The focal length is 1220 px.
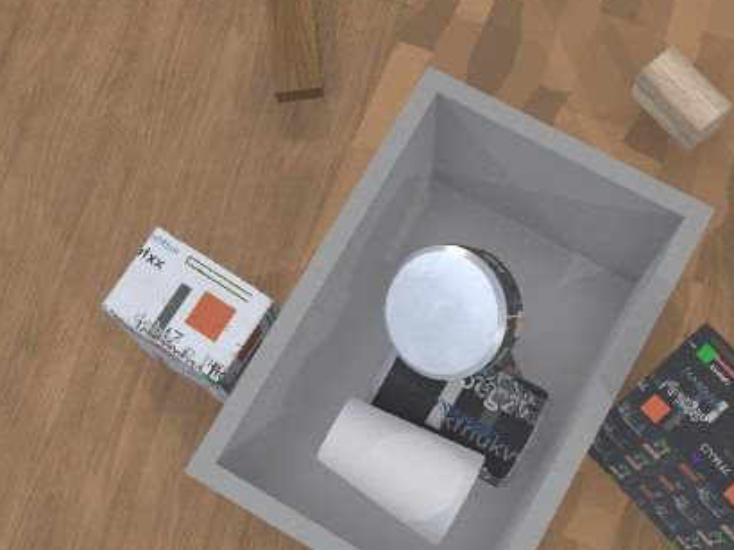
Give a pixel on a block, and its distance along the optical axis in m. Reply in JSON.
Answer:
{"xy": [294, 42], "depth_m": 0.964}

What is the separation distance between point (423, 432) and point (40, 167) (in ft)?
1.29

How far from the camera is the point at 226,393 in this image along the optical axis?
0.79m

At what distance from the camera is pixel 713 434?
68.8cm

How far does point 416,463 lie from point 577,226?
0.22m

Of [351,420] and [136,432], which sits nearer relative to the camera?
[351,420]

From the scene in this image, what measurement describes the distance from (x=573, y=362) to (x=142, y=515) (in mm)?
335

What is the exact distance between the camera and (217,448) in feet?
2.40

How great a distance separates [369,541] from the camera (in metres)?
0.88

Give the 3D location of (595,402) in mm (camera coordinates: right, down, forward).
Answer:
(135, 75, 733)

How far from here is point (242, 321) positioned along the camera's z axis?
0.76 m

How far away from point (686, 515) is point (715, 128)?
31.5 centimetres

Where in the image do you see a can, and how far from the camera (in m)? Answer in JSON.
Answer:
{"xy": [452, 312], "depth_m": 0.765}

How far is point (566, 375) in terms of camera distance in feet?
2.97

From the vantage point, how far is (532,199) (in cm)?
87.4

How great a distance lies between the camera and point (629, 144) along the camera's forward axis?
95.3cm

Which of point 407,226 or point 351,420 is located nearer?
point 351,420

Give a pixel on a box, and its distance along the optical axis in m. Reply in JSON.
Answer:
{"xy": [192, 314], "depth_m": 0.765}

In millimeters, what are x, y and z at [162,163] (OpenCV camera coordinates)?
(-162, -88, 962)
